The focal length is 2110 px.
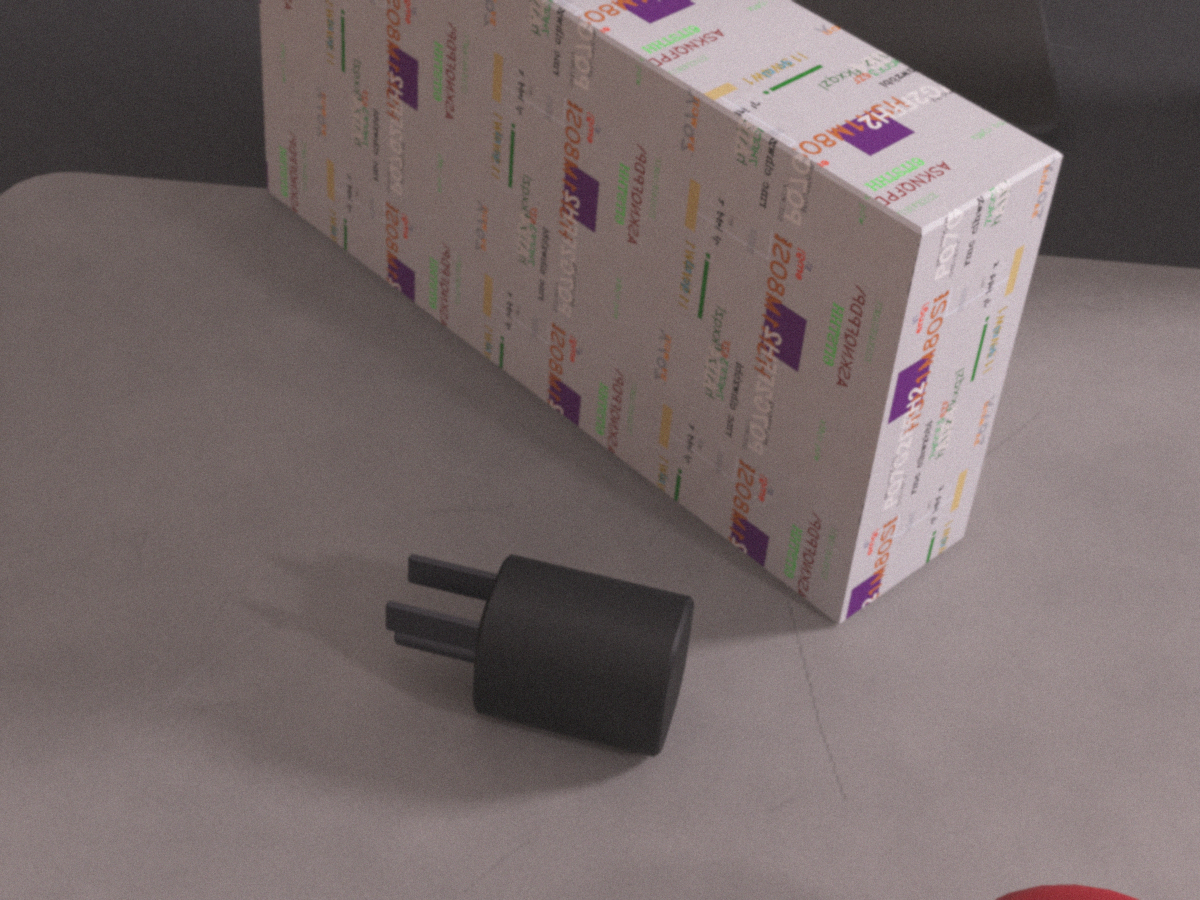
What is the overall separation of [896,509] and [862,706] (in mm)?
38

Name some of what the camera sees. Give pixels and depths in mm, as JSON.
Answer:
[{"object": "box", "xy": [688, 245], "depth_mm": 400}]

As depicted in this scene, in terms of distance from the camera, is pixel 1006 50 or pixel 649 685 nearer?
pixel 649 685

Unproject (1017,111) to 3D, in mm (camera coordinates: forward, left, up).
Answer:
(549, -109, 88)

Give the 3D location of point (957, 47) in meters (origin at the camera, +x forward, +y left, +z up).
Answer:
(0.571, -0.097, 0.109)

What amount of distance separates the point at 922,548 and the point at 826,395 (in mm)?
53

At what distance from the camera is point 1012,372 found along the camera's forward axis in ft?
1.576

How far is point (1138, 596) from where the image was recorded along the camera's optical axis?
1.408 feet

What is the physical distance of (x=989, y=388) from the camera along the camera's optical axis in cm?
40.6

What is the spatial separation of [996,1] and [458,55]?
0.220m

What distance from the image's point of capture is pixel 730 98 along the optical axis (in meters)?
0.379

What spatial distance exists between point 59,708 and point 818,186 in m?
0.167

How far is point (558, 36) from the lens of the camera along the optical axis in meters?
0.402

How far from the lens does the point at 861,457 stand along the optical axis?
389 mm

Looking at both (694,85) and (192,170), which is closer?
(694,85)

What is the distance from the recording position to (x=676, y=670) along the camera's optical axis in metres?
0.380

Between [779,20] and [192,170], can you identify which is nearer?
[779,20]

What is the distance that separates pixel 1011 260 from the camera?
382 mm
